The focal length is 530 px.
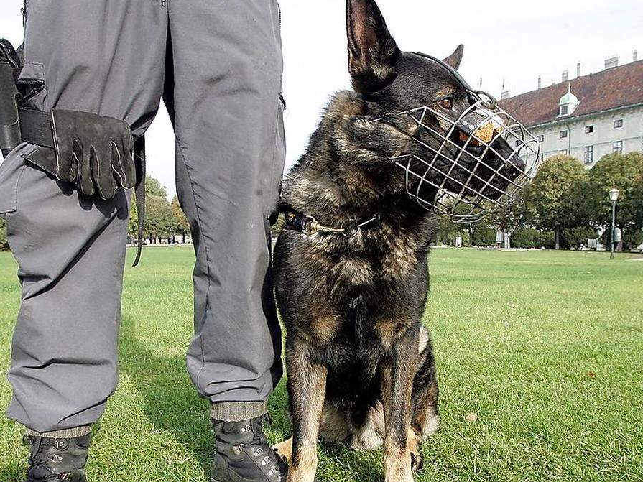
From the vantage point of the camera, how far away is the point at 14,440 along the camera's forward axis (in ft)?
7.95

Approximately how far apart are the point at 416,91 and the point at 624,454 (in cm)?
182

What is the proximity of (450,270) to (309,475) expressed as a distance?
14812mm

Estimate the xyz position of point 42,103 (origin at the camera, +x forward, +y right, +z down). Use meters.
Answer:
(1.76, -0.91, -0.45)

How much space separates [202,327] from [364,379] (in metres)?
0.76

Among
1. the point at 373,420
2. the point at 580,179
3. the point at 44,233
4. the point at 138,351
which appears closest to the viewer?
the point at 44,233

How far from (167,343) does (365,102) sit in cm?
348

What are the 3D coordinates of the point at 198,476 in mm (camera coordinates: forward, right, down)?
(2132, -490, 940)

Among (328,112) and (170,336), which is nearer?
(328,112)

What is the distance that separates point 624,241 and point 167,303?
163ft

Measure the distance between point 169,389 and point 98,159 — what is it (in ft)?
6.52

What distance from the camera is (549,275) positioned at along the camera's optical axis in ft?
48.7

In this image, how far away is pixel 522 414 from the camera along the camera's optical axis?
2.84 metres

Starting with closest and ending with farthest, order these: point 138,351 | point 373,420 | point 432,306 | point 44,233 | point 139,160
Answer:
point 44,233 < point 139,160 < point 373,420 < point 138,351 < point 432,306

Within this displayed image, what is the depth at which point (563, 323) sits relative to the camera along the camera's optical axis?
6.32 meters

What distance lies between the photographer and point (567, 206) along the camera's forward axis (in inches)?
2019

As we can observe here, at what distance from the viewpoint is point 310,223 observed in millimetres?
2254

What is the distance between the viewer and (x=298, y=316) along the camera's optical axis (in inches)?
84.2

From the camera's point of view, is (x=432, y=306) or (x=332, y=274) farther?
(x=432, y=306)

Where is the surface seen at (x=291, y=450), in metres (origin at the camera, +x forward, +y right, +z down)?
(2.33, -0.13, 0.91)

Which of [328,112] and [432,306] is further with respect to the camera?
[432,306]

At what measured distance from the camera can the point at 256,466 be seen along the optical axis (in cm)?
200

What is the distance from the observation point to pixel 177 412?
9.53 ft
